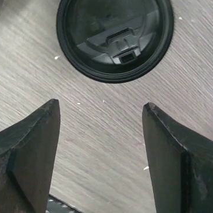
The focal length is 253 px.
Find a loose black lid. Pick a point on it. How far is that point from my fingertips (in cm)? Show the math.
Where the fingertips would meet: at (100, 107), depth ~ 14.9 cm
Loose black lid: at (113, 22), depth ~ 20.9 cm
Ahead = object depth - fingertip depth = 20.9 - 14.9 = 6.0 cm
Right of the fingertips ~ 1.0 cm
Down from the fingertips ~ -6.3 cm
Distance = sqrt(ahead**2 + right**2 + down**2) = sqrt(6.0**2 + 1.0**2 + (-6.3)**2) = 8.8 cm
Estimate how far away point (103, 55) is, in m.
0.220
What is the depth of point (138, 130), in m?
0.258
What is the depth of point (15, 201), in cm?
7.7
